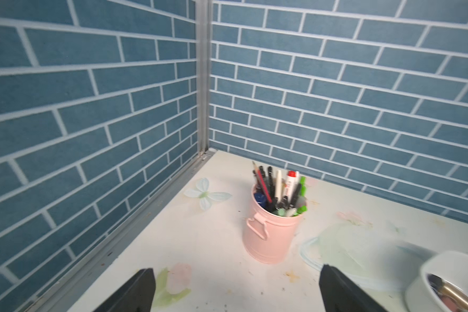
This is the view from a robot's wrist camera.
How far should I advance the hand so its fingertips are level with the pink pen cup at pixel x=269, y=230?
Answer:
approximately 6 inches
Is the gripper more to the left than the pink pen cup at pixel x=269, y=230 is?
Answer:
yes
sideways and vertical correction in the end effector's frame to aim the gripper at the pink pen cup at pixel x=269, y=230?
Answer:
2 inches to the right, 4 inches down
